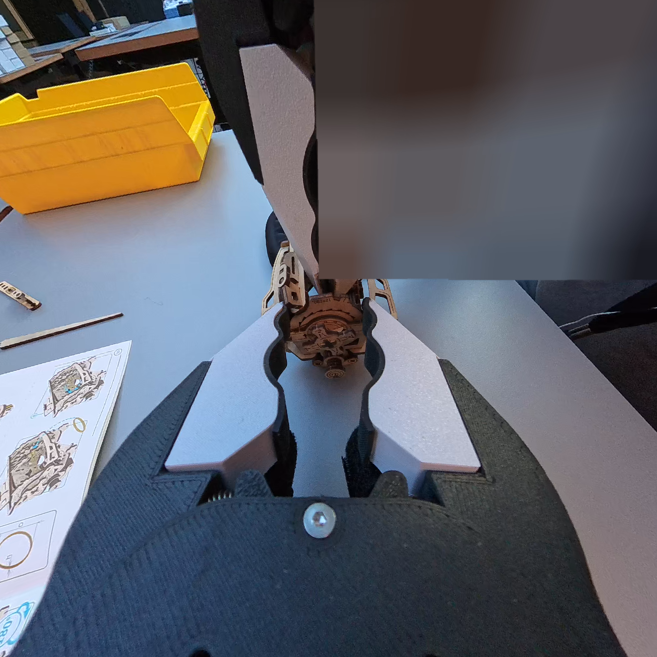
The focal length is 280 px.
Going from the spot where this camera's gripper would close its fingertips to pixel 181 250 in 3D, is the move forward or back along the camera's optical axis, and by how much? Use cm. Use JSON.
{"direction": "forward", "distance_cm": 15.0}

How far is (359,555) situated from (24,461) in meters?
0.238

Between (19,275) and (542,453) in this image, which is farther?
(19,275)

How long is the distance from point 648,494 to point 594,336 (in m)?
0.154

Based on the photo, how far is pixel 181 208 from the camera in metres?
0.363

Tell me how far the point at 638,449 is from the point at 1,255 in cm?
61.8

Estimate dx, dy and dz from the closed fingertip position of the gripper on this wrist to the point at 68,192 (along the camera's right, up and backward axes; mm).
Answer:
(-365, 177, -236)

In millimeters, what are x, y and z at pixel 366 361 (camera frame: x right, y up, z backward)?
(16, -13, -111)

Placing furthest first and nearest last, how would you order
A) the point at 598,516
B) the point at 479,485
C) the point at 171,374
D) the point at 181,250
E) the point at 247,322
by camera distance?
the point at 181,250 → the point at 247,322 → the point at 171,374 → the point at 598,516 → the point at 479,485

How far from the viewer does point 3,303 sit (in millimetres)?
280

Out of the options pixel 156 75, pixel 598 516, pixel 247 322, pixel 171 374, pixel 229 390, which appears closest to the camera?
pixel 229 390

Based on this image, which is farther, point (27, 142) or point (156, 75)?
point (156, 75)

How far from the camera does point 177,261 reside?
292 millimetres

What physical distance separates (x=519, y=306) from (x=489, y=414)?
0.171 metres

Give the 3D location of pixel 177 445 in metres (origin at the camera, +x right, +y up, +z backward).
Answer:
(-0.037, -0.029, -0.068)

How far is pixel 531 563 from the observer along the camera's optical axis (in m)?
0.048

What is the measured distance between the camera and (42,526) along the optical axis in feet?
0.487

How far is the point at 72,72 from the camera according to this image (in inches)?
115.19

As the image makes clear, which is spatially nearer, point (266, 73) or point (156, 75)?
point (266, 73)

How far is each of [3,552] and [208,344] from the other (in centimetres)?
14.8

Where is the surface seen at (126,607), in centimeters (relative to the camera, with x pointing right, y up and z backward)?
(-3.0, -4.1, -4.1)

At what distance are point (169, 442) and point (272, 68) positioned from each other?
0.117 meters

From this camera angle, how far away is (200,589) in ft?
0.139

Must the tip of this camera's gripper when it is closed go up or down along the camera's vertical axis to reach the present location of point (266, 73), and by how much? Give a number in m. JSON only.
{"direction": "up", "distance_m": 0.070}

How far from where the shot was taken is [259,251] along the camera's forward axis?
28.6 centimetres

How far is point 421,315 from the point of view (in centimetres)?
21.2

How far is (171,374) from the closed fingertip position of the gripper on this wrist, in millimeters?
136
